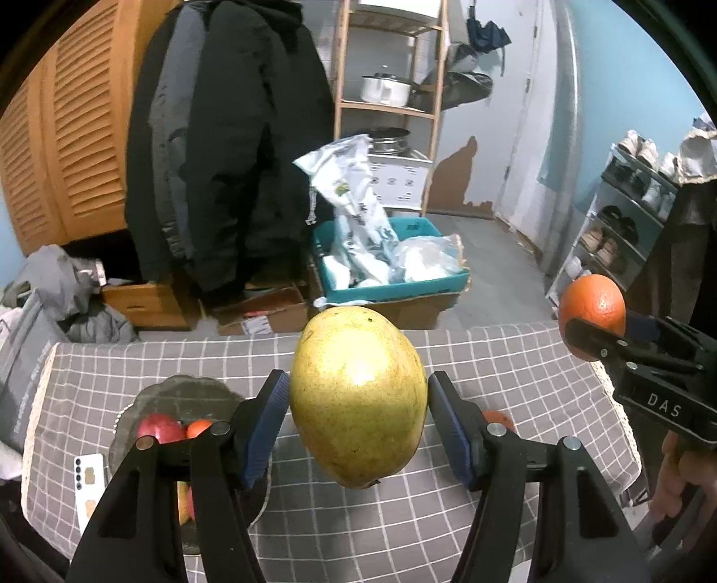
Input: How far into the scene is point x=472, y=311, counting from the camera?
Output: 107.9 cm
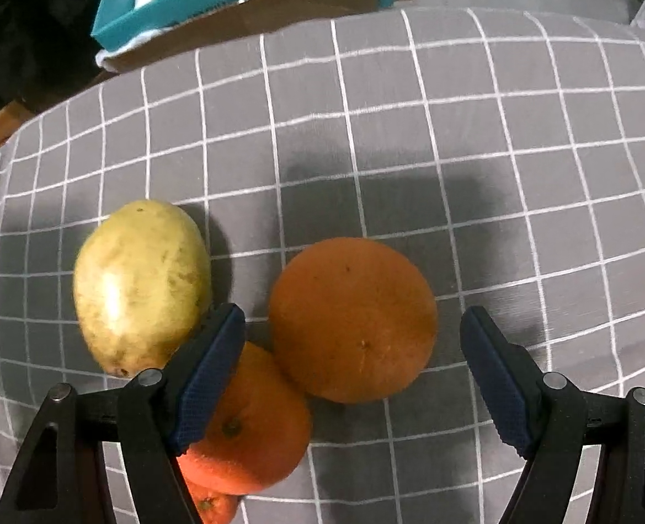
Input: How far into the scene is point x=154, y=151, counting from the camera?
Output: 17.9 cm
